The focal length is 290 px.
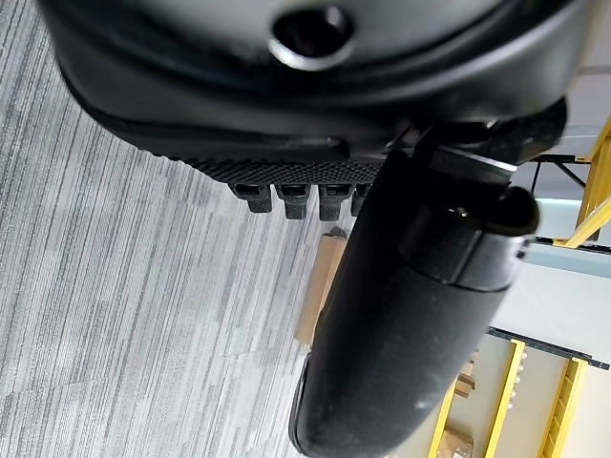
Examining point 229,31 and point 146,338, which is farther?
point 146,338

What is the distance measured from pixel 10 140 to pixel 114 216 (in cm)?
21.2

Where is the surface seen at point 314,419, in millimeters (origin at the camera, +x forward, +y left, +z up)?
(93, 1, -58)

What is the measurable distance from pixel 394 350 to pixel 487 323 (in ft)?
0.08

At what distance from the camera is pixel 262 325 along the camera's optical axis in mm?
1205

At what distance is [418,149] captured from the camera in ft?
0.21

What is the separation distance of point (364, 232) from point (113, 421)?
991 mm

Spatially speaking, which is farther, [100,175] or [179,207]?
[179,207]

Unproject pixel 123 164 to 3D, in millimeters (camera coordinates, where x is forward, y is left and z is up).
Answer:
(641, 431, 167)

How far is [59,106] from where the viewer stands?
0.53 metres

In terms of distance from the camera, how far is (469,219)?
61 millimetres

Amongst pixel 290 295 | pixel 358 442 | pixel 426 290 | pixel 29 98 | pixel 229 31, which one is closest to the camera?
pixel 229 31

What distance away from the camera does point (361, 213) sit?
0.08 meters

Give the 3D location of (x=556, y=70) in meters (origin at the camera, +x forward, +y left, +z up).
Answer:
(0.046, -0.038, 0.027)

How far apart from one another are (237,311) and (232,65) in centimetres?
109.0

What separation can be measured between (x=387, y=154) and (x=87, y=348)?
855 millimetres

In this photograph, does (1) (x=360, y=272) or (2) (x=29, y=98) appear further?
(2) (x=29, y=98)

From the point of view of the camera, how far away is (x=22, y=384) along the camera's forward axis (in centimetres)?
57.5

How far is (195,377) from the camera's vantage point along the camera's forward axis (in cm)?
95.4

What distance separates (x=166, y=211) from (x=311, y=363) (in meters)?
0.76

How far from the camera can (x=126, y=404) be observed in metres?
0.78

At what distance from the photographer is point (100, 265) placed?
0.65 m

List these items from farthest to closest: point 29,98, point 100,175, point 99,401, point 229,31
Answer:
point 99,401 > point 100,175 > point 29,98 > point 229,31
